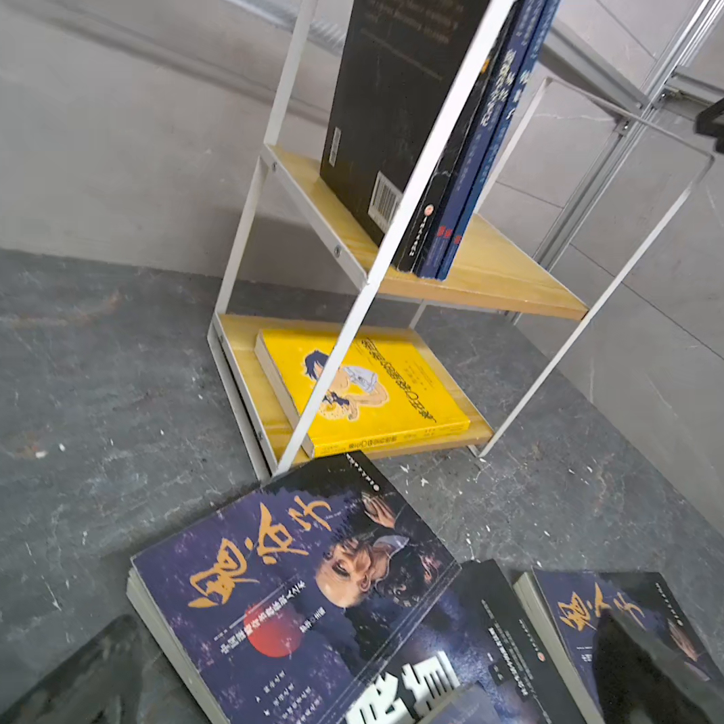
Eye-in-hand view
Prompt: How far apart are the dark book near (282, 598) and the black book near (408, 37) in real space, point to point?
a. 0.73 m b. 1.56 m c. 3.35 m d. 0.34 m
Response: d

Prompt: How far away from the viewer does the dark book near (282, 598) sit?
a. 0.57 m b. 0.31 m
Response: b

Prompt: Check the length of the dark book near (282, 598).
a. 0.21 m b. 0.15 m
Response: a

